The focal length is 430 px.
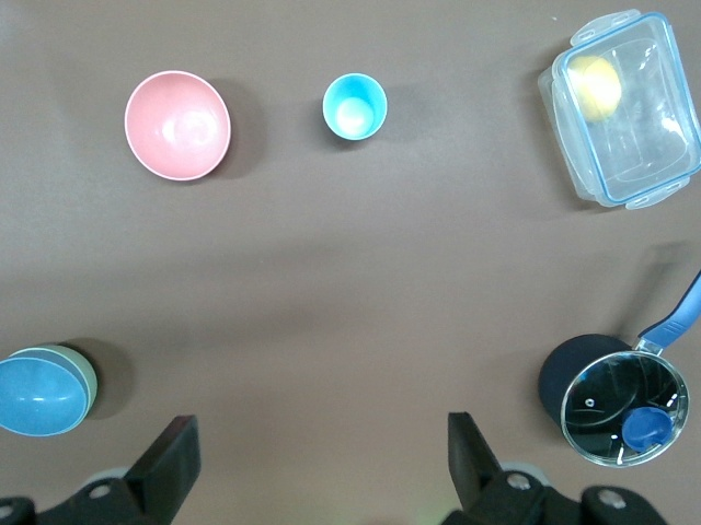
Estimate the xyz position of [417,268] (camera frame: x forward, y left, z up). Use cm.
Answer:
(61.5, -9.3, -0.6)

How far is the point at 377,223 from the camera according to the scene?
0.603 meters

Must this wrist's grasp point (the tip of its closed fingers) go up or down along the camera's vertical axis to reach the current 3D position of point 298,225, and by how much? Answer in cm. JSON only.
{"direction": "up", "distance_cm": 11.4}

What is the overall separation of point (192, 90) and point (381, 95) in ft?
0.792

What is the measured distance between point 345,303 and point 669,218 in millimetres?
478

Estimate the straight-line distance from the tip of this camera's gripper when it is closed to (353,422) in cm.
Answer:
53.5

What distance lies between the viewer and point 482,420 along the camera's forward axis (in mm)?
662

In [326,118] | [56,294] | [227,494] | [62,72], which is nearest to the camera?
[326,118]

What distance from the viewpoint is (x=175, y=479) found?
5.09 inches

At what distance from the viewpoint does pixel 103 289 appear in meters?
0.624

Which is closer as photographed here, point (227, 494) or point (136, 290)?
point (136, 290)

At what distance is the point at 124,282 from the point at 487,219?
1.760ft

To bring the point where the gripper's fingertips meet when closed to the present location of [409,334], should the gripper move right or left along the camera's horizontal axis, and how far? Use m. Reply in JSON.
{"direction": "right", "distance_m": 0.094}

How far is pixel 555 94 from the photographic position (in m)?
0.525

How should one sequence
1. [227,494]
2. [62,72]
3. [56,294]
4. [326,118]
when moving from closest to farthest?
[326,118], [62,72], [56,294], [227,494]

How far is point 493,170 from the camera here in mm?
587

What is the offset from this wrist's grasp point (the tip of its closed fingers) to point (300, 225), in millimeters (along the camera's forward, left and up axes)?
(440, 64, 114)

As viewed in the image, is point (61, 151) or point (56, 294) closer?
point (61, 151)

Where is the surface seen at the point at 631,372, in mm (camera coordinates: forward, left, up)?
(559, -371, -144)

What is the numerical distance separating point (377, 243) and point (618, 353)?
0.350 metres

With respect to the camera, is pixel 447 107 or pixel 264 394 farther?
pixel 264 394

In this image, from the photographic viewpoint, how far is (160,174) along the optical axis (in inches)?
21.52

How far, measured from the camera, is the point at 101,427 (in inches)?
26.33

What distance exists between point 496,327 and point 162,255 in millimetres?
503

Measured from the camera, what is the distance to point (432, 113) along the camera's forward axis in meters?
0.572

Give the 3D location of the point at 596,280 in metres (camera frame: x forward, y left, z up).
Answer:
(0.616, -0.356, -0.024)

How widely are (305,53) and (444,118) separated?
205 mm
